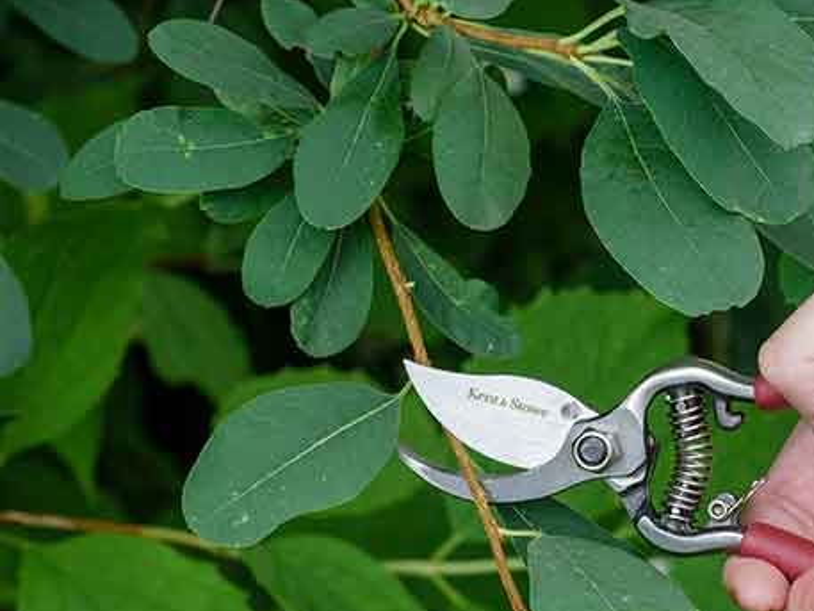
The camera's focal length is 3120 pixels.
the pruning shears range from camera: 88.7 centimeters
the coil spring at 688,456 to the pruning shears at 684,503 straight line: 1.3 centimeters
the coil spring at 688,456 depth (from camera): 88.6 centimeters
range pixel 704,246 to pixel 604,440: 10.2 centimeters
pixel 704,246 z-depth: 79.0 centimeters
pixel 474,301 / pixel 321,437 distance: 6.3 centimeters
